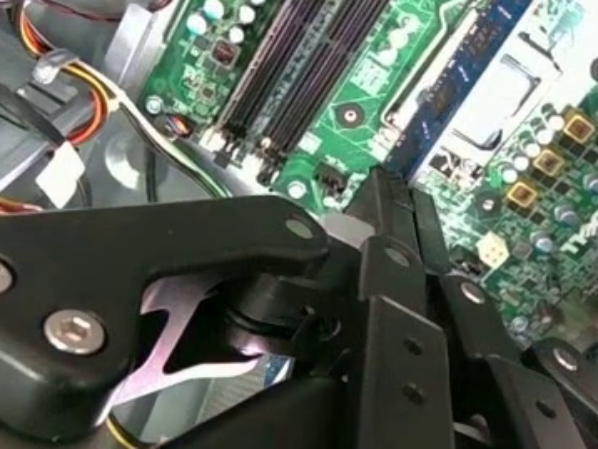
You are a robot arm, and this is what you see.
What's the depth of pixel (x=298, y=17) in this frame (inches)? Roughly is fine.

It's roughly 10 inches from the lens.

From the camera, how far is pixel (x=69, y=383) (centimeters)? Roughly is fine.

7 centimeters.

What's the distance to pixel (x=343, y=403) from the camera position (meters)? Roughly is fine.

That's 0.09 meters.

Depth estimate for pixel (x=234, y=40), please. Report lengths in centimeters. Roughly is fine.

27 centimeters.

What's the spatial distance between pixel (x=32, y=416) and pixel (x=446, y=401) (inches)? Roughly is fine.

roughly 2 inches

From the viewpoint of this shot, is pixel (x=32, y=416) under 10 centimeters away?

Yes

